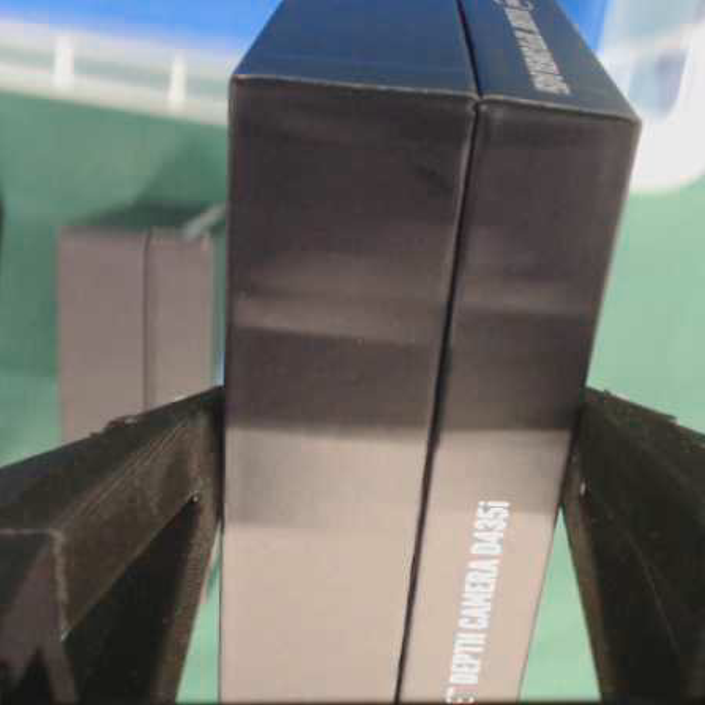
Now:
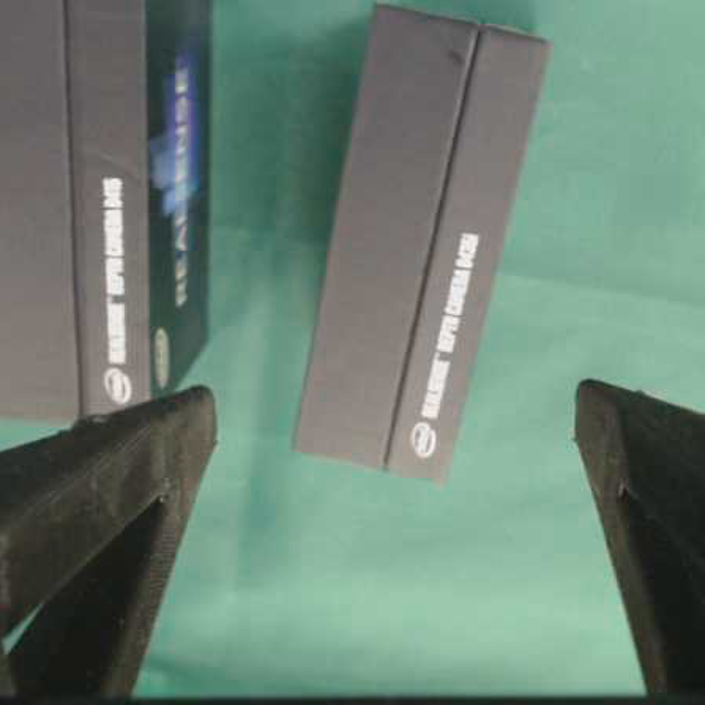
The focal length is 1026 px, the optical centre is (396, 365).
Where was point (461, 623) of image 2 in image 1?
out of view
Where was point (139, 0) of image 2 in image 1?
[210, 262]
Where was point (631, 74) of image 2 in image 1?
[617, 289]
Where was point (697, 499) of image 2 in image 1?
on the gripper
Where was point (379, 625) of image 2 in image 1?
out of view
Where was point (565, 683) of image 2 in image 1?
out of view
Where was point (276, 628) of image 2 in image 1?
out of view
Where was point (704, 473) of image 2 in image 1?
on the gripper
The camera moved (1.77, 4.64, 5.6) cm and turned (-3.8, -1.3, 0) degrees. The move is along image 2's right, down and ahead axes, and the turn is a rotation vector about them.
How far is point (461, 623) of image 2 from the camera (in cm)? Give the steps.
In image 1: out of view, so can't triangulate
Depth by eye ~ 45.9 cm
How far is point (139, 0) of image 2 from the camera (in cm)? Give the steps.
In image 1: (210, 262)
Lens distortion: small
Without the rotation = (210, 262) rotated by (3.8, 1.3, 0) degrees = (232, 193)
Shift in y = 193 - 0 = 193 px
Pixels from centre = 193 - 365 = -172 px
Depth = (focal length * move down - pixels from centre * move ahead) / shift = (1026 * 4.64 - (-172) * 5.6) / 193 = (4760.64 - (-963.2)) / 193 = 5723.84 / 193 = 29.7 cm
